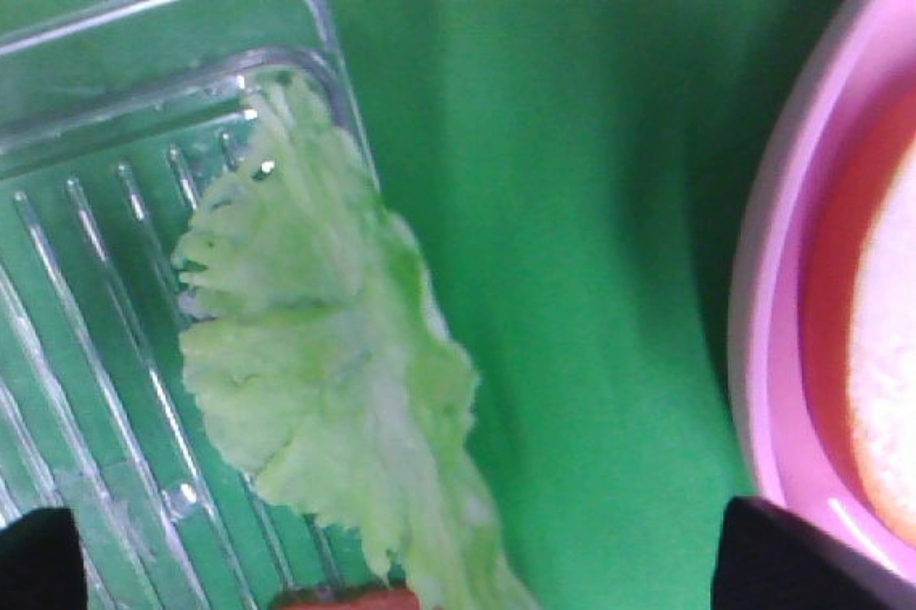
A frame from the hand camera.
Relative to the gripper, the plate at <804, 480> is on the right.
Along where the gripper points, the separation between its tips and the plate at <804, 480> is 4.8 centimetres.
